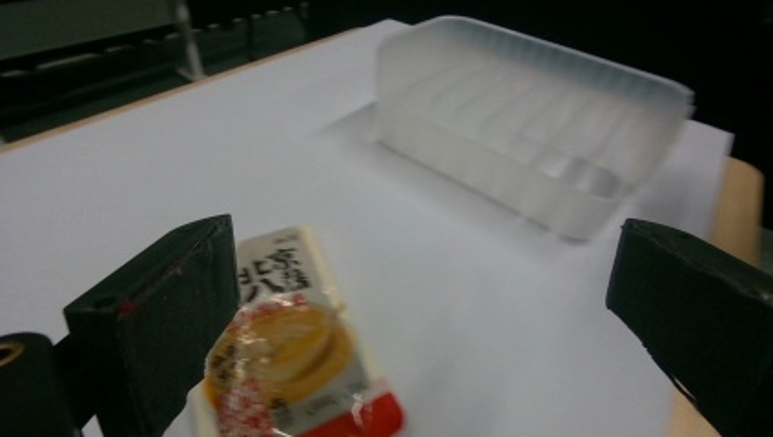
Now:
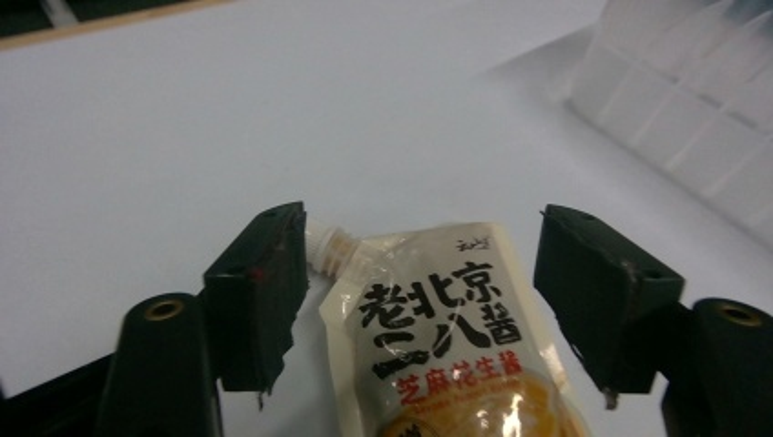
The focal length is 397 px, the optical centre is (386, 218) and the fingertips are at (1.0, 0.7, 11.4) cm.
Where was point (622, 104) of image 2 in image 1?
[405, 137]
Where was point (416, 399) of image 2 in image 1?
[234, 328]
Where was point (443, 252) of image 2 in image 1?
[263, 246]
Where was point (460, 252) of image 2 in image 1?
[275, 244]
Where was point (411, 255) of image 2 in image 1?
[242, 252]
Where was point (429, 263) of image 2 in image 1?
[252, 254]
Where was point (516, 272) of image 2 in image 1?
[316, 250]
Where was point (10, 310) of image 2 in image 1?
out of view
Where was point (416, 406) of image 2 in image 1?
[232, 332]
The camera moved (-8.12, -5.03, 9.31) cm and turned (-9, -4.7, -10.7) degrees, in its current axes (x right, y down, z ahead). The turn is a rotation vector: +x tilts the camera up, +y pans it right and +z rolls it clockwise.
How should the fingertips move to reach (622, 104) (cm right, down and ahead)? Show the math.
Match in image 1: (405, 137)
Lens distortion: small
With the camera's turn undone = (405, 137) rotated by (9, 4.7, 10.7) degrees = (461, 77)
Shift in x = 461 - 622 = -161 px
Pixels from centre = 461 - 386 = 75 px
Depth = (focal length × move right - pixels from centre × move ahead) / shift = (397 × (-8.12) - 75 × 9.31) / (-161) = (-3223.64 - 698.25) / (-161) = -3921.89 / (-161) = 24.4 cm
Right of the camera ≈ 14.7 cm
Down from the camera ≈ -7.1 cm
From the fingertips = (right, down, depth) - fingertips = (14.7, -7.1, 24.4) - (1.0, 0.7, 11.4) = (13.7, -7.8, 13.0) cm
Between the fingers? no
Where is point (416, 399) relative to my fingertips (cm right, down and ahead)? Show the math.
Match in image 1: (234, 328)
Lens distortion: small
With the camera's turn undone = (234, 328) rotated by (9, 4.7, 10.7) degrees = (262, 236)
Shift in y = 236 - 399 = -163 px
Pixels from centre = 236 - 218 = 18 px
Depth = (focal length × move down - pixels from centre × move ahead) / shift = (397 × (-5.03) - 18 × 9.31) / (-163) = (-1996.91 - 167.58) / (-163) = -2164.49 / (-163) = 13.3 cm
Right of the camera = (x - centre x) × depth / focal length = (416 - 386) × 13.3 / 397 = 1.0 cm
Down from the camera = (y - centre y) × depth / focal length = (399 - 218) × 13.3 / 397 = 6.1 cm
From the fingertips = (right, down, depth) - fingertips = (1.0, 6.1, 13.3) - (1.0, 0.7, 11.4) = (0.0, 5.4, 1.9) cm
Between the fingers? no
